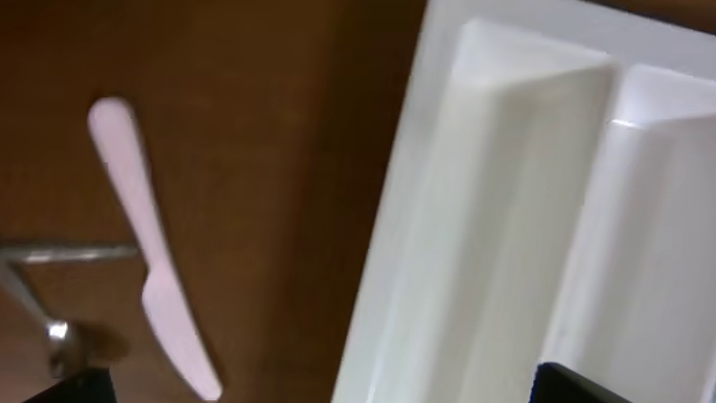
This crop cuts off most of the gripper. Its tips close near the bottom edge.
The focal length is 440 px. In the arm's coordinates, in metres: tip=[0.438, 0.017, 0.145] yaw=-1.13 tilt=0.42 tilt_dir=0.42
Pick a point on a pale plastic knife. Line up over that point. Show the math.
Pale plastic knife: at (156, 307)
Going straight down, the gripper lands at: (321, 283)
Gap right in the image ≈ -0.093 m
Gap up in the image ≈ -0.015 m
Image right, in the arm's axes = (cos(yaw), sin(yaw)) = (cos(-1.13), sin(-1.13)) = (0.427, -0.904)
Image up, in the arm's axes = (-sin(yaw), cos(yaw)) = (0.904, 0.427)
Move = gap right · image right + gap up · image up = -0.093 · (0.427, -0.904) + (-0.015) · (0.904, 0.427) = (-0.053, 0.078) m
New position = tip + move = (0.438, 0.017) + (-0.053, 0.078) = (0.385, 0.095) m
Distance to move = √((-0.053)² + 0.078²) = 0.094 m
Lined up before the move (within 0.02 m)? 0.094 ≥ 0.02, so no
